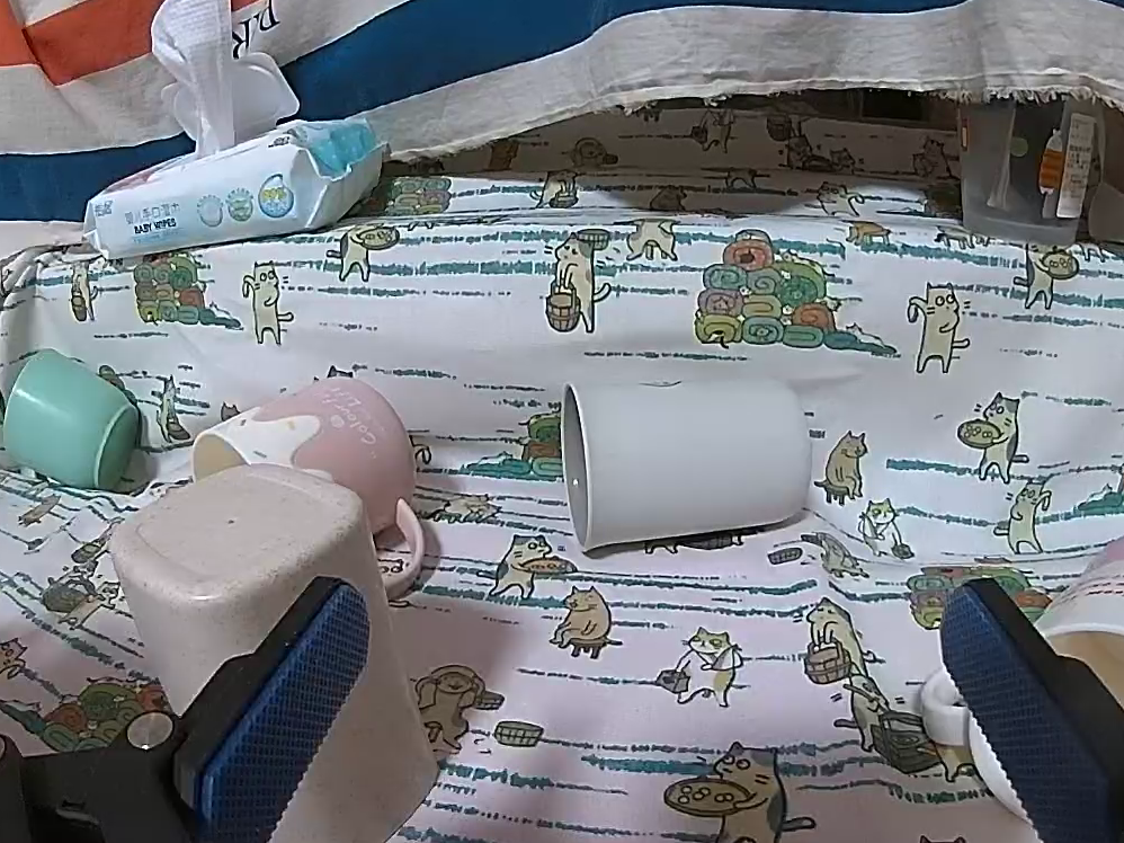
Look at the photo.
Does the white mug seen at 685,458 have a width smaller than 38 mm? (Y/N) N.
To end up at the mint cup, should the white mug seen at 685,458 be nudged left or right? left
In terms of the image's left and right, which way does the pink mug seen at 340,432 go to reach the white mug seen at 685,458? right
